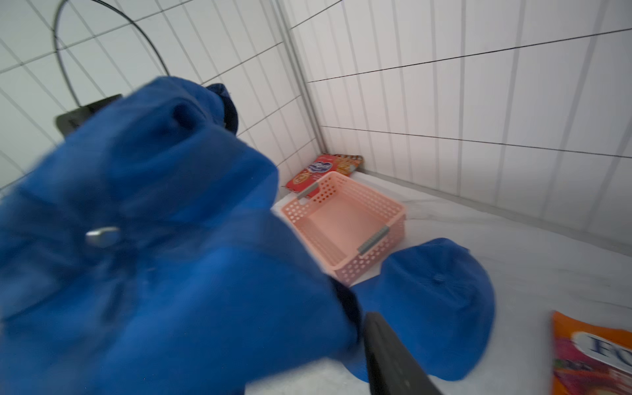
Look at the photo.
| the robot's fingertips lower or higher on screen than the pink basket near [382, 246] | Lower |
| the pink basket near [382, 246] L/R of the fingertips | Right |
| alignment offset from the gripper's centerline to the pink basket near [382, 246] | Right: 6 inches, down: 9 inches |
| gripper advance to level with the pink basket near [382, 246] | 13 inches |
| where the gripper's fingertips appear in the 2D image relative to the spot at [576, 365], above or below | Above |
